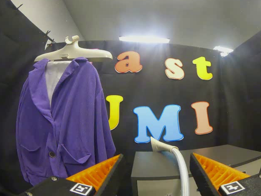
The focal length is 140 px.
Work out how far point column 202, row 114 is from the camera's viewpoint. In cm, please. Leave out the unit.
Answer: 96.5
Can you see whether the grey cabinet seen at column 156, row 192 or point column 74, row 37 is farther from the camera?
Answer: point column 74, row 37
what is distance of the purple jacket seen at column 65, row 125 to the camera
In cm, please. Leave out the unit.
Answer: 38.3
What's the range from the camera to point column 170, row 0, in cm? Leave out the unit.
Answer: 169.7
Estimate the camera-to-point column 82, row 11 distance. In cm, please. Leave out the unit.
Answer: 209.7
